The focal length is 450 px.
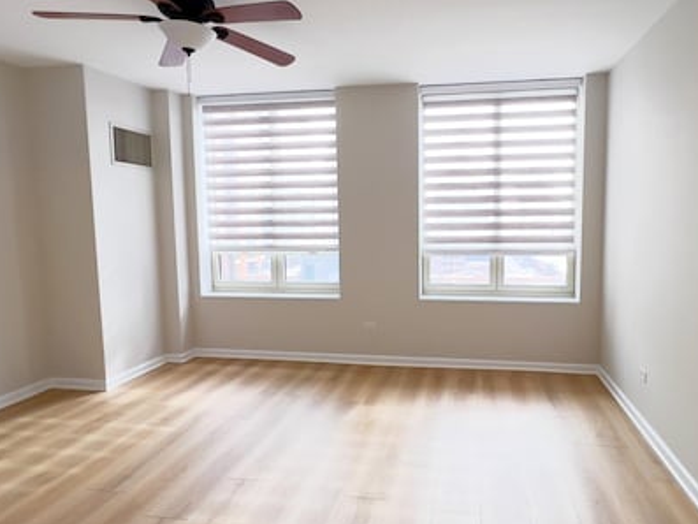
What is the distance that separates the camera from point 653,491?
85.3 inches

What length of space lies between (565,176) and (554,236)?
553 millimetres

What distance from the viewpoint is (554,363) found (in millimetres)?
3948

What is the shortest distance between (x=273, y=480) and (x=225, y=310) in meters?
2.54

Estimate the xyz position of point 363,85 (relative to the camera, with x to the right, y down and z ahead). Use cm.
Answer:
(16, -164, 418)

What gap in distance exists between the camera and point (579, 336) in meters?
3.86

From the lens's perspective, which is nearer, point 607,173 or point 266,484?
point 266,484

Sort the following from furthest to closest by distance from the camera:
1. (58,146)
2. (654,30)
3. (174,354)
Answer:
(174,354), (58,146), (654,30)

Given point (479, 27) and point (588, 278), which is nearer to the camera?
point (479, 27)

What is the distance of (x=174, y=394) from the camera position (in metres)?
3.99

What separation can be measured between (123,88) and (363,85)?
2109 mm

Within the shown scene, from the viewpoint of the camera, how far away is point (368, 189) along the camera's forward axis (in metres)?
4.28

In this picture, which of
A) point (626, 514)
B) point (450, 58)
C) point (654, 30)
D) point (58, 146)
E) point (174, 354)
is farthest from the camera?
point (174, 354)

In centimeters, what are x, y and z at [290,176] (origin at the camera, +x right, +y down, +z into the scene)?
(-54, -86, 464)

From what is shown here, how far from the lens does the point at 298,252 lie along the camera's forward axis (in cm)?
472

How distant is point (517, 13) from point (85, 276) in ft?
12.7

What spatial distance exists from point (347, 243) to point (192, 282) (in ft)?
5.65

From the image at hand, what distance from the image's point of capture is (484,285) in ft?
14.0

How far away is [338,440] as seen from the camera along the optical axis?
9.82 feet

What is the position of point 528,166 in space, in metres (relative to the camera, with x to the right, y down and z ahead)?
(1.67, -0.89, 3.94)

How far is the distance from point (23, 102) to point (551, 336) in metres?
4.85

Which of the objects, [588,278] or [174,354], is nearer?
[588,278]

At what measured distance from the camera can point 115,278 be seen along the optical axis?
426 centimetres
